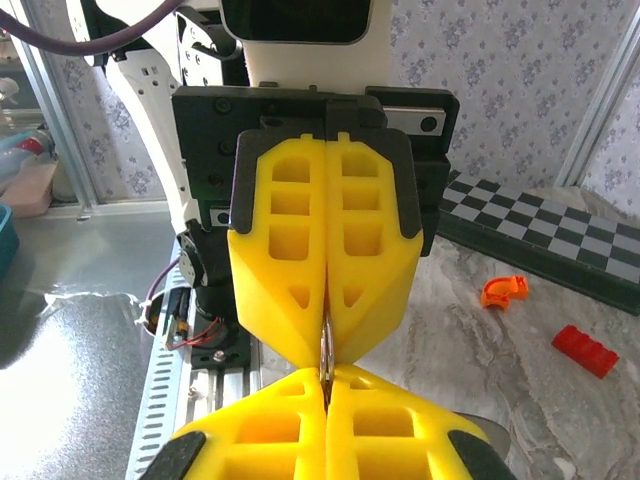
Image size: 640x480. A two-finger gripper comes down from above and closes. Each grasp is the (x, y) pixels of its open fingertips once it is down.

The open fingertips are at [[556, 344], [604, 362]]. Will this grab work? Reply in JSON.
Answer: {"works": false, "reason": "too_narrow"}

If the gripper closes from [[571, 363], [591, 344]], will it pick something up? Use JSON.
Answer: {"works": true}

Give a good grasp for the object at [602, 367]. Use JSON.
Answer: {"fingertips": [[552, 332], [615, 376]]}

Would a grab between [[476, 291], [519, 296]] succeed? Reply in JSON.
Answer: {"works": false, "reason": "finger_hits_object"}

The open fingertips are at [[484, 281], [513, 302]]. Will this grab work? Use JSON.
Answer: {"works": true}

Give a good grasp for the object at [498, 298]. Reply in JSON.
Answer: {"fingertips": [[483, 280], [515, 304]]}

